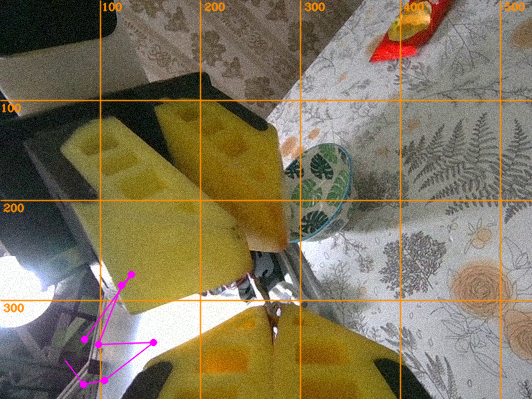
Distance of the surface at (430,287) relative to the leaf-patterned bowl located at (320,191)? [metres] 0.174m
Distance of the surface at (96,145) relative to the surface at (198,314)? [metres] 0.459m
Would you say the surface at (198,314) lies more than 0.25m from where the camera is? Yes
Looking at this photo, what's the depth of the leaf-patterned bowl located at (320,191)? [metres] 0.403m
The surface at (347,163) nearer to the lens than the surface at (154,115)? No
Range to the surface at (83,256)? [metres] 0.133m
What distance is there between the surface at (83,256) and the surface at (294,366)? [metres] 0.109m
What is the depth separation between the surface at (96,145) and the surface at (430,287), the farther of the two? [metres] 0.172m
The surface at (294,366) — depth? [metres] 0.061m
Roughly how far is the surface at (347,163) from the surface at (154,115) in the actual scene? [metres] 0.256m
